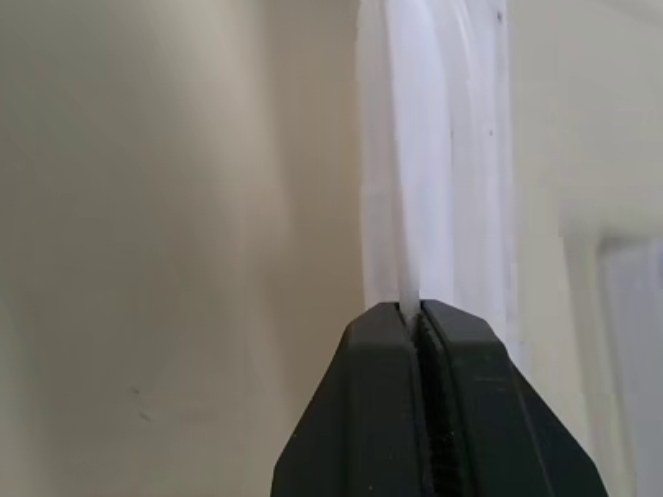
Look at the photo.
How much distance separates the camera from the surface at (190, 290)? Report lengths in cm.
The depth is 13.2 centimeters.
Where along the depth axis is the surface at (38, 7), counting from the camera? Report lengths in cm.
I'd estimate 12.8 centimeters.
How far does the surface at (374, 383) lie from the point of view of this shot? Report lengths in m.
0.071 meters from the camera.
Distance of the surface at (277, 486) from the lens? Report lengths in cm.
6.3 centimeters or so.
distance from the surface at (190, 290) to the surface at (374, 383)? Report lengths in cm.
I get 7.0 centimeters.
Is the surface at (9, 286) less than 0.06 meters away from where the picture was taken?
No.
